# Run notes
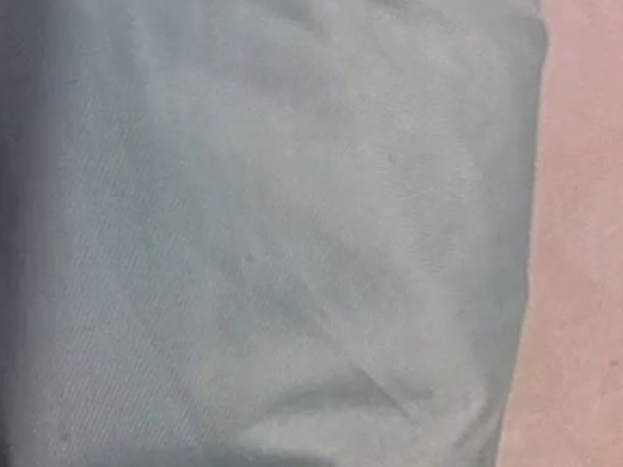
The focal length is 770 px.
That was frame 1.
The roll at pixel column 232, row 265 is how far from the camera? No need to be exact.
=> About 7 cm.
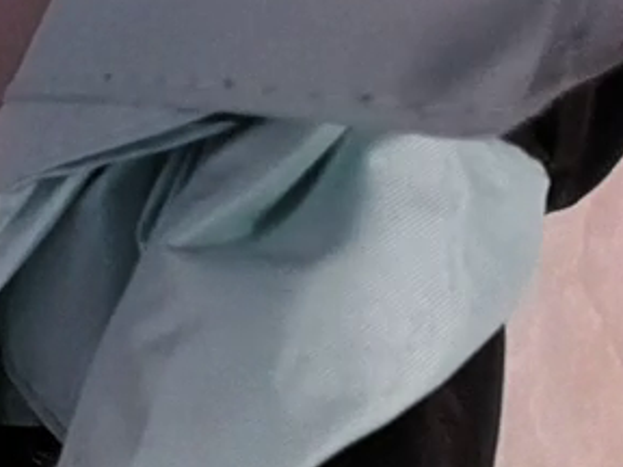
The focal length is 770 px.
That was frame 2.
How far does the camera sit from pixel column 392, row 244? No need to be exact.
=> About 6 cm.
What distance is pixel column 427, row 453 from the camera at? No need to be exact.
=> About 6 cm.
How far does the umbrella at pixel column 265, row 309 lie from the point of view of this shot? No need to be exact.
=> About 6 cm.
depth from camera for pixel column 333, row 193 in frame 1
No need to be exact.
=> About 7 cm.
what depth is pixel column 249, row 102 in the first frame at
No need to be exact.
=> About 7 cm.
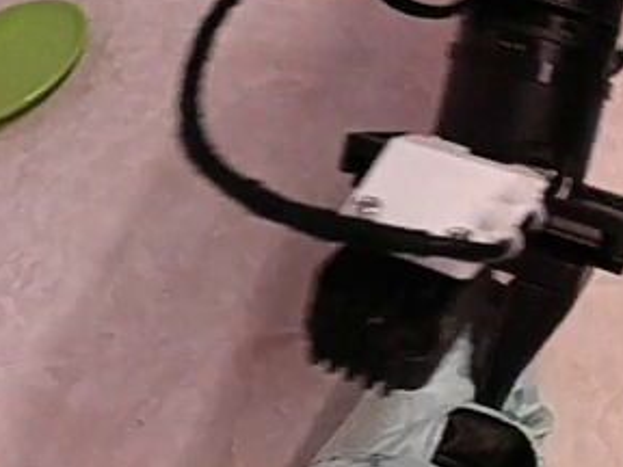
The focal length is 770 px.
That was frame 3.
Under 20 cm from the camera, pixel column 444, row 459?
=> No.
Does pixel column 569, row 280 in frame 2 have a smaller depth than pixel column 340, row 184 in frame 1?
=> No.
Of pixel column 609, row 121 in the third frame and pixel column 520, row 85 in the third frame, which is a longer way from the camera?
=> Pixel column 609, row 121 in the third frame.
